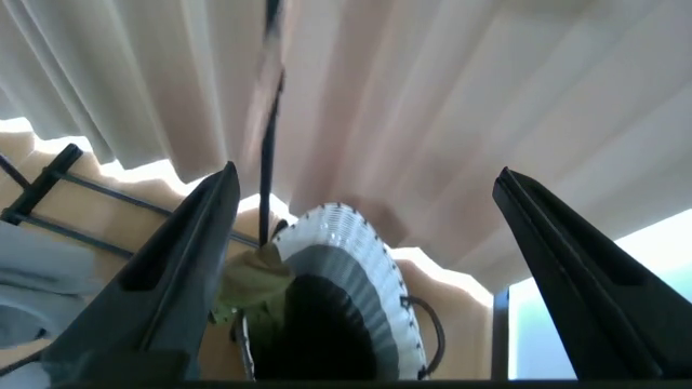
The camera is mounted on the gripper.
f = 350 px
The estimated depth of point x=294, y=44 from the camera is 647mm.
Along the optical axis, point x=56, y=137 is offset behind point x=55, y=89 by 182mm.
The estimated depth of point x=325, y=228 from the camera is 806mm.
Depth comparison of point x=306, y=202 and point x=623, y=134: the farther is point x=306, y=202.
